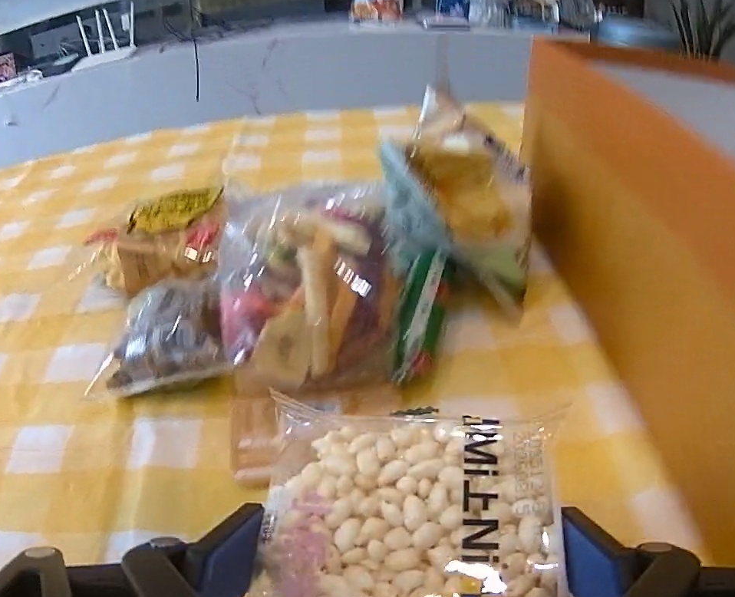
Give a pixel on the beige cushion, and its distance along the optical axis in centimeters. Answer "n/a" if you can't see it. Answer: n/a
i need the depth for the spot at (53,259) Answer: 35.2 centimetres
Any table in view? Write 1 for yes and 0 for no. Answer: 1
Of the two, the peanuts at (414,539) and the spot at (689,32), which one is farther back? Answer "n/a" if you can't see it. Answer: the spot at (689,32)
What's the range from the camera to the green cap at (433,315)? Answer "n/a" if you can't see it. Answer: n/a
